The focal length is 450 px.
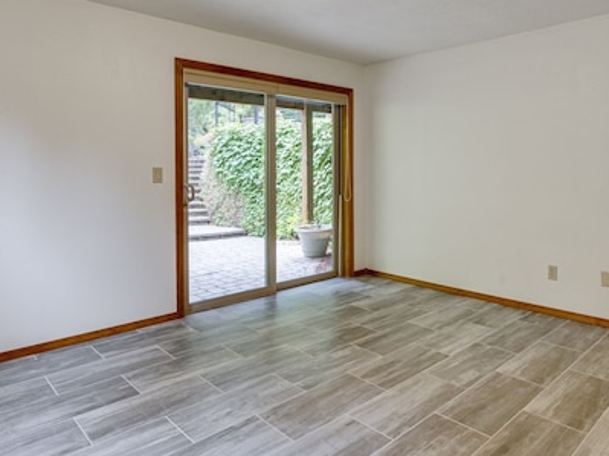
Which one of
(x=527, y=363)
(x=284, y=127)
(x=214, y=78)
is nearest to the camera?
(x=527, y=363)

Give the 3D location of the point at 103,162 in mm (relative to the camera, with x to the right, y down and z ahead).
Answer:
(-1484, -513, 3586)

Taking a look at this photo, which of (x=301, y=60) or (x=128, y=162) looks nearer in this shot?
(x=128, y=162)

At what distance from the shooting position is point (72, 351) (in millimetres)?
3437

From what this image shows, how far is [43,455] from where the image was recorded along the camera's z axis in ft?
7.28

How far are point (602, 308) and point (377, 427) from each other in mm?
2330

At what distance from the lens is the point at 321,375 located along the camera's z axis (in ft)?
9.14

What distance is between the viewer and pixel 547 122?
3.52 m

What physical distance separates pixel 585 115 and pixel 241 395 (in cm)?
324

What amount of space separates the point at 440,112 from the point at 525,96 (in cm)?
92

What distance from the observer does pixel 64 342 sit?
3.54 m

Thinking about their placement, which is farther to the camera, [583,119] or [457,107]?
[457,107]

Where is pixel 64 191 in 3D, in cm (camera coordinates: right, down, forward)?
(-167, -28, 345)

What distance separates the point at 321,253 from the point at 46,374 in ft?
10.9

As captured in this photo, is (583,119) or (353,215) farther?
(353,215)

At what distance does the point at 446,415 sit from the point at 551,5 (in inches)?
114

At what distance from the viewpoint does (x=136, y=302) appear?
385 centimetres

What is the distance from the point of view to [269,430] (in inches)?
88.8

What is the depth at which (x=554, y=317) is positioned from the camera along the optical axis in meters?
3.59

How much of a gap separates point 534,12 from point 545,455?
3010mm

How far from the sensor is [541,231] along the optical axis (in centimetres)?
367

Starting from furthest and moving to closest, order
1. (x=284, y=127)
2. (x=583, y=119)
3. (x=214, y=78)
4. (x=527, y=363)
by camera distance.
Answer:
1. (x=284, y=127)
2. (x=214, y=78)
3. (x=583, y=119)
4. (x=527, y=363)

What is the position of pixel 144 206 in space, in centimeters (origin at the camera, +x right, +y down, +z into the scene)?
(-125, -19, 381)
